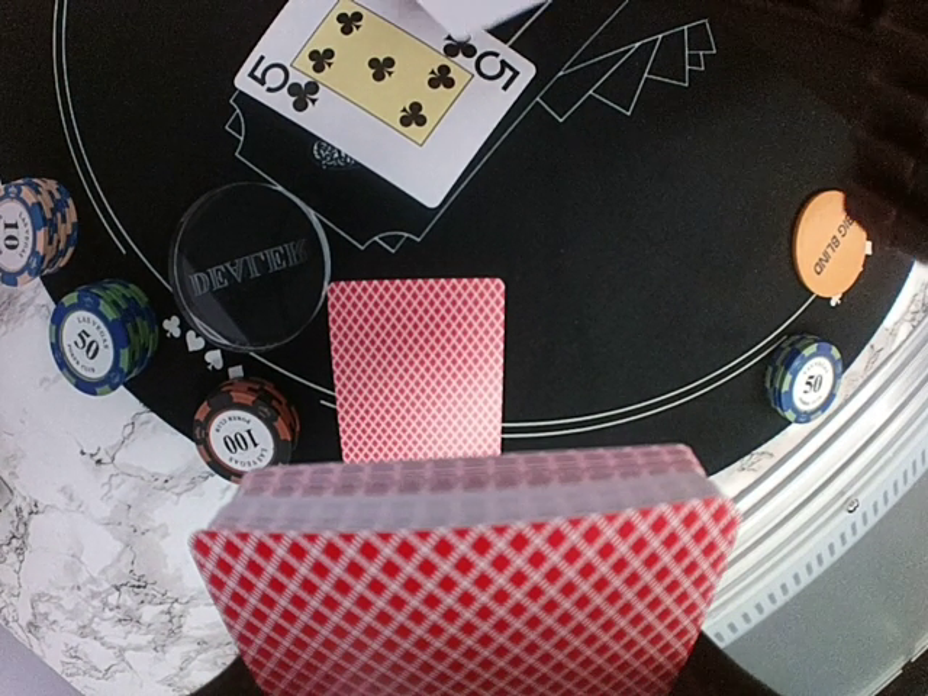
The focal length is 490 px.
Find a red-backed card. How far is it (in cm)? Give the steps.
Location: (416, 344)
Opposite edges: (333, 372), (502, 367)
Apparent span = √((502 − 333)² + (372 − 367)²) = 169 px
Actual span ≈ 6.3 cm
Depth = focal length × actual span ÷ apparent span = 490 × 6.3 ÷ 169 = 18.3 cm
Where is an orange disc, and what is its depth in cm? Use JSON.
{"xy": [830, 242], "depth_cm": 17.4}
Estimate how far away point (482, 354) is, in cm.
18.0
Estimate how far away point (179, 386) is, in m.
0.173
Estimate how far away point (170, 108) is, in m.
0.139
